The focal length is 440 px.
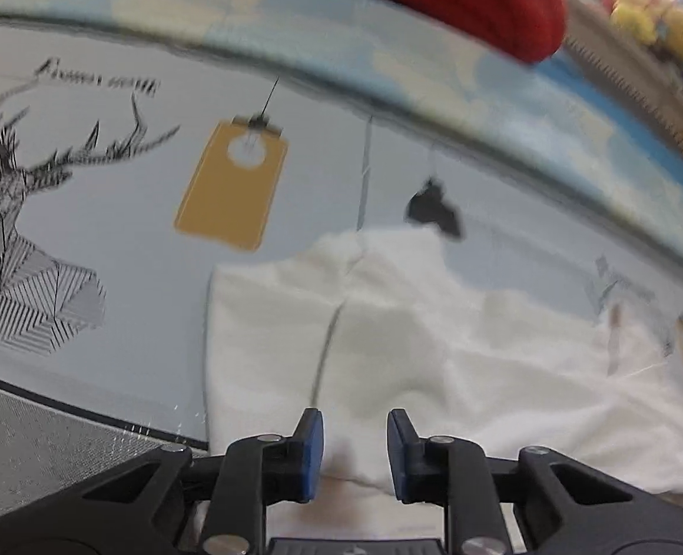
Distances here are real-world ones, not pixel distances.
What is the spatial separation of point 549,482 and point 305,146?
0.323 metres

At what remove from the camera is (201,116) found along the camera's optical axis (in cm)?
32.7

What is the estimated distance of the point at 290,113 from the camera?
0.368 meters

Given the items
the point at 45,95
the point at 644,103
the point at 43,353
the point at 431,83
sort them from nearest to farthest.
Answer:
the point at 43,353 < the point at 45,95 < the point at 431,83 < the point at 644,103

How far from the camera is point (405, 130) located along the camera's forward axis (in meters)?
0.422

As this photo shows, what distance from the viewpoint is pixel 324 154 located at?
14.04 inches

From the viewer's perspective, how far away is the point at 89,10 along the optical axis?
34.1 centimetres

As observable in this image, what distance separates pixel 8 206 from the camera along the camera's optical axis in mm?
229

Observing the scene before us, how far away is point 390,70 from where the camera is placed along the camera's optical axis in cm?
45.3

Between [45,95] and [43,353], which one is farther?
[45,95]

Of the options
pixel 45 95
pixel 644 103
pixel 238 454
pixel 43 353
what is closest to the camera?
pixel 238 454

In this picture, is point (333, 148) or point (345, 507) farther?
point (333, 148)

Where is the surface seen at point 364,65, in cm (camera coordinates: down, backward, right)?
(-23.0, -43.9, 2.3)

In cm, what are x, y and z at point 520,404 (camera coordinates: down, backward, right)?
(9.1, -29.4, 13.0)

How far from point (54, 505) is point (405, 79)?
492 millimetres

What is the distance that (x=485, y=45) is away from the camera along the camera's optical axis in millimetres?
600

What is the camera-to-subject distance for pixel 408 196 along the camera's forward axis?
1.219ft

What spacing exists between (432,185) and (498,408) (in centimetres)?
20.8

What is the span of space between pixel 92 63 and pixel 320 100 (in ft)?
0.715

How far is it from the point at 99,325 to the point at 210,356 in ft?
0.223

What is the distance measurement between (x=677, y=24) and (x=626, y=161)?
807 mm

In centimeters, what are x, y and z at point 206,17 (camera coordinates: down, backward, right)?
(-27.8, -39.4, -14.3)

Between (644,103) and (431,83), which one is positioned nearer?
(431,83)
